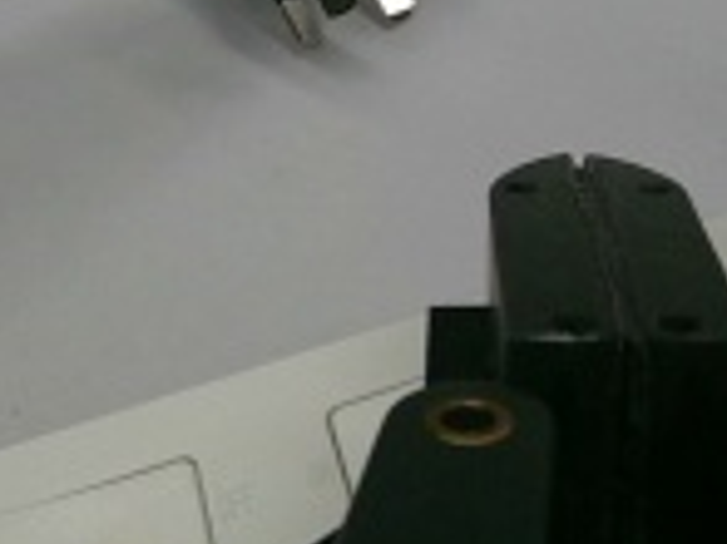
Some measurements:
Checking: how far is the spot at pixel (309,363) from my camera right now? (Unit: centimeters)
12.2

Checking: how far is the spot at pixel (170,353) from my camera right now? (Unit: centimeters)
15.4

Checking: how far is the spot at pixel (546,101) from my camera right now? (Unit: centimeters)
17.2

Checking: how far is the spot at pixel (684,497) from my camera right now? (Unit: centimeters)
7.5

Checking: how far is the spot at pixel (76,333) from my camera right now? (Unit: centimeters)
15.7

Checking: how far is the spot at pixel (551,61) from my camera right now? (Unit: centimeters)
17.6

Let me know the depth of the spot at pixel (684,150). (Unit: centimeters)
16.2

